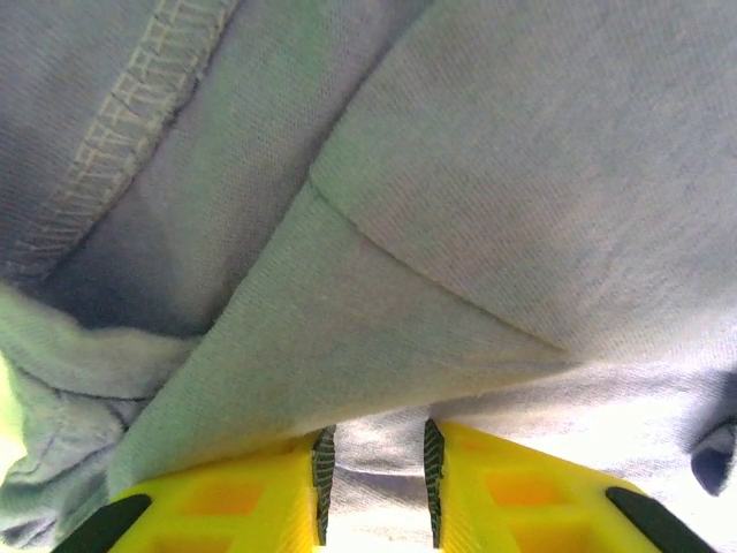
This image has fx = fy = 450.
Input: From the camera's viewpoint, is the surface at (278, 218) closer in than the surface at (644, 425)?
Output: Yes
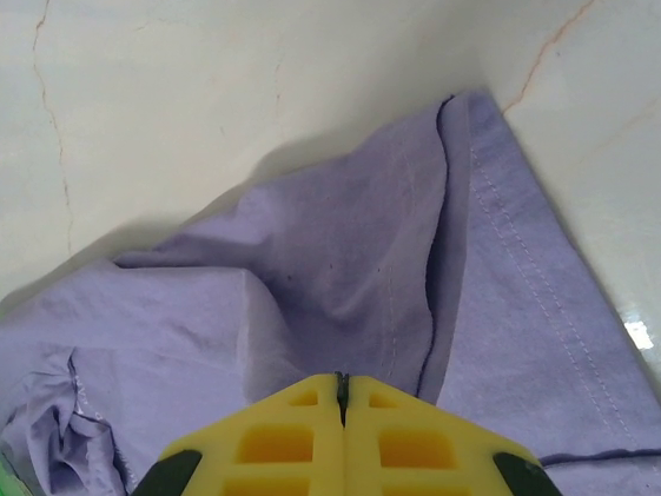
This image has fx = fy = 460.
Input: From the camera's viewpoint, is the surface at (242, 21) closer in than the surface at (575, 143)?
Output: No
